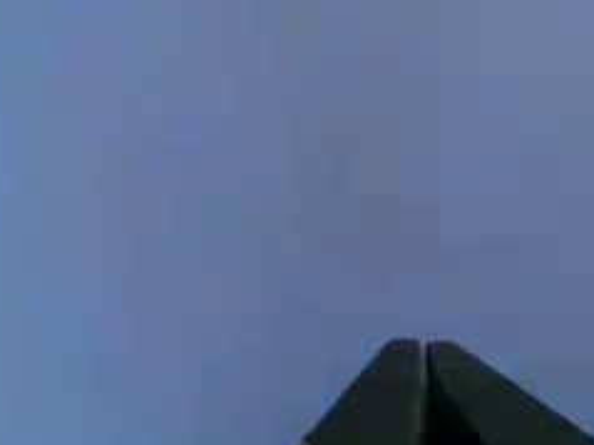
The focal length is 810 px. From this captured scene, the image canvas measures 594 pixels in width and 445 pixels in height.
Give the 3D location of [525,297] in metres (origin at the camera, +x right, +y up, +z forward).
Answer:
(0.035, -0.011, 0.120)

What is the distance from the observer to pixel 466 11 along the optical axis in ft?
0.422

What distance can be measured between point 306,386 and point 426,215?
3.1 centimetres

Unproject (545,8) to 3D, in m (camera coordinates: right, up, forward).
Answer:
(0.040, 0.034, 0.127)

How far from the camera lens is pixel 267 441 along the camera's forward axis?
4.68 inches

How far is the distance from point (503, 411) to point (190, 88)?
2.91 inches

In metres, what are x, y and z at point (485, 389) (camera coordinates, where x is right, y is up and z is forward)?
(0.021, -0.018, 0.086)

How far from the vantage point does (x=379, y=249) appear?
121 mm

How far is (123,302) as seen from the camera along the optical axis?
125 mm

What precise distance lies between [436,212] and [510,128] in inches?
0.71

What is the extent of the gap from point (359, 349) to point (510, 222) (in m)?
0.030

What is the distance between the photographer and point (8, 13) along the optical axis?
135 millimetres

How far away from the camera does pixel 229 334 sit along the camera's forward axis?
4.78 inches

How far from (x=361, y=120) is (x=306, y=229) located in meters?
0.019

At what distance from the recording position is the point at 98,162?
12.9 centimetres

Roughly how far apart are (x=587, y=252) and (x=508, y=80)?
0.029 metres

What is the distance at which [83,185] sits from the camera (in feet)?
0.423

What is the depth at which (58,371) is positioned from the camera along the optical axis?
12.4cm
